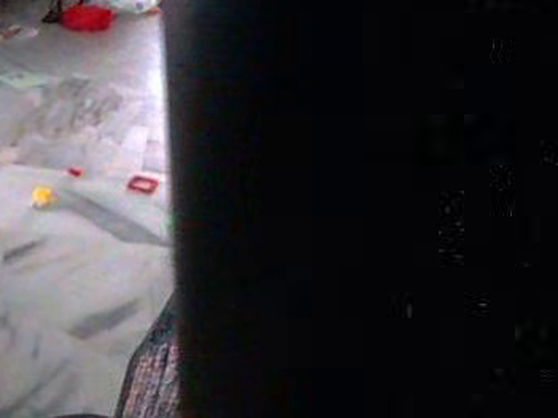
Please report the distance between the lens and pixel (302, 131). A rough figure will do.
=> Somewhere near 5 cm.
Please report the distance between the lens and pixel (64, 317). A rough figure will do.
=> Somewhere near 113 cm.
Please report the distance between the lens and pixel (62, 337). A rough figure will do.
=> Somewhere near 109 cm.
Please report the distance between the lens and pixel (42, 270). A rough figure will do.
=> Somewhere near 123 cm.
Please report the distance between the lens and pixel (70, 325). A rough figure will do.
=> Somewhere near 112 cm.
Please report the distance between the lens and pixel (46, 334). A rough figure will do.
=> Somewhere near 109 cm.
